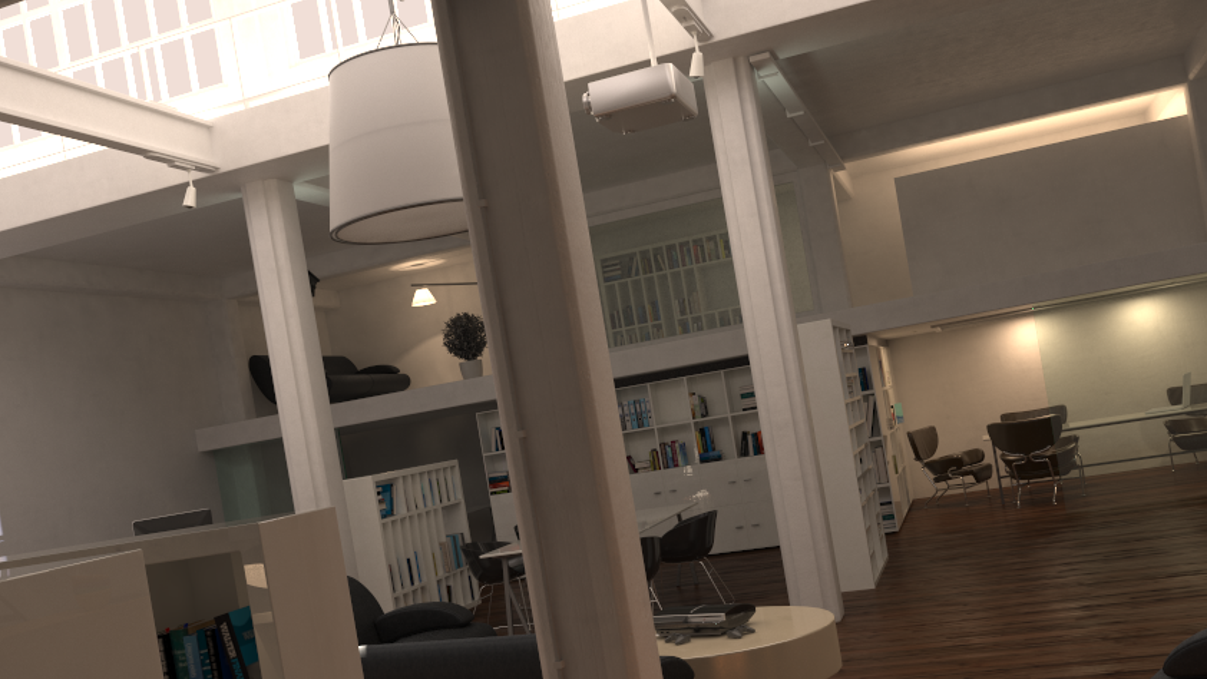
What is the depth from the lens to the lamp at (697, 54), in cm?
1000.0
